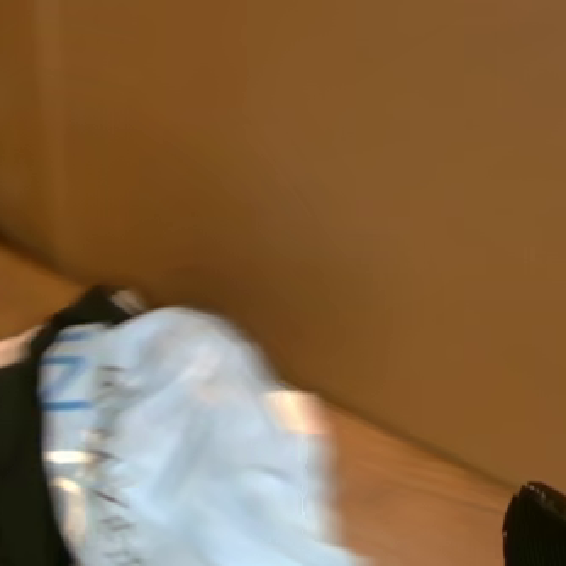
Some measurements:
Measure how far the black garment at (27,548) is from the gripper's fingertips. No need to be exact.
26 centimetres

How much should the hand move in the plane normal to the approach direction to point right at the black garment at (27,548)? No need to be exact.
left: 12 centimetres, then down: 18 centimetres

